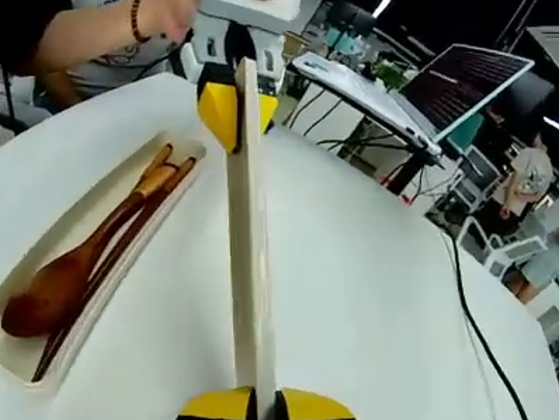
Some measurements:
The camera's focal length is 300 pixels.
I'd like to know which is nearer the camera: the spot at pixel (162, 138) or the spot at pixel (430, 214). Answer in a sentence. Depth-wise, of the spot at pixel (162, 138) and the spot at pixel (430, 214), the nearer is the spot at pixel (162, 138).
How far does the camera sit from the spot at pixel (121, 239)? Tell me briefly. The spot at pixel (121, 239) sits 171 millimeters from the camera.
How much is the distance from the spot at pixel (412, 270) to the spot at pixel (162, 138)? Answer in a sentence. The spot at pixel (412, 270) and the spot at pixel (162, 138) are 321 millimeters apart.
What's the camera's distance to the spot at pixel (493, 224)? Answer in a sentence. Relative to the camera, the spot at pixel (493, 224) sits at a depth of 2041 millimeters.
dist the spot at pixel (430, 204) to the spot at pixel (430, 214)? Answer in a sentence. Measured in 3D, the distance from the spot at pixel (430, 204) to the spot at pixel (430, 214) is 349 millimeters.
